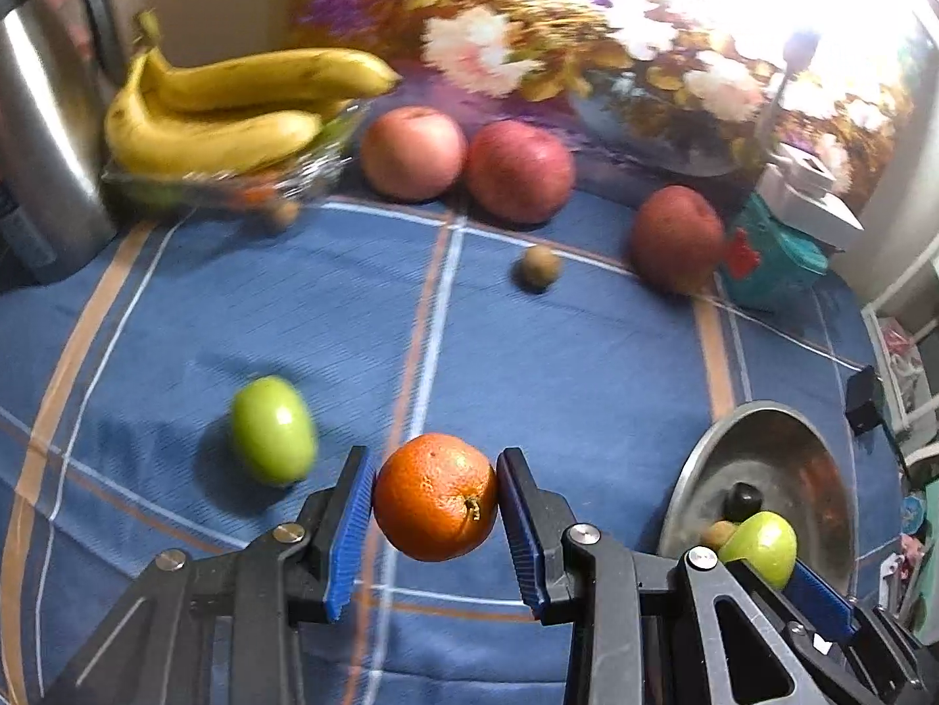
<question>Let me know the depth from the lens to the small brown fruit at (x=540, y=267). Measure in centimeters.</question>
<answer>23.6 centimeters, roughly.</answer>
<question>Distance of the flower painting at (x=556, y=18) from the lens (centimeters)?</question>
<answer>It's about 20.3 centimeters away.</answer>
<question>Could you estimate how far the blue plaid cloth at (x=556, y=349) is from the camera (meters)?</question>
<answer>That's 0.229 meters.</answer>
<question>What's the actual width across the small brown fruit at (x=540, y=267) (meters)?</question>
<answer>roughly 0.027 meters</answer>
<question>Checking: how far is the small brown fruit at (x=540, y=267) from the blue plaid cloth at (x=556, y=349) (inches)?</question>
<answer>Around 2.0 inches, point to point.</answer>
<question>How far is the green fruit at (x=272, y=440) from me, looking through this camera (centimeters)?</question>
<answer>I'd say 15.8 centimeters.</answer>
